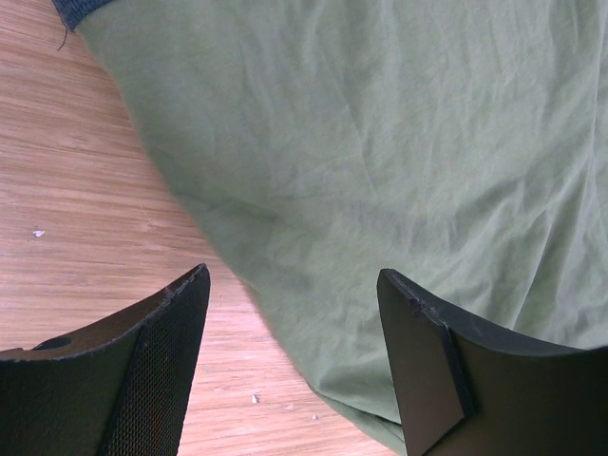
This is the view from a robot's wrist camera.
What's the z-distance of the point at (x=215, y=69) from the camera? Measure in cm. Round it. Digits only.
17
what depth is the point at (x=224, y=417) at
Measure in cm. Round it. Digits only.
21
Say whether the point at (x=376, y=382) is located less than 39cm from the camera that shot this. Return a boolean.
True
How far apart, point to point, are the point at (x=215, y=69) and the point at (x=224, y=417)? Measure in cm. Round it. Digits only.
18
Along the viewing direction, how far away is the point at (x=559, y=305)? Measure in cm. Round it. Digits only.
32
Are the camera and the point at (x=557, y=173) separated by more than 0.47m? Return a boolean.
False
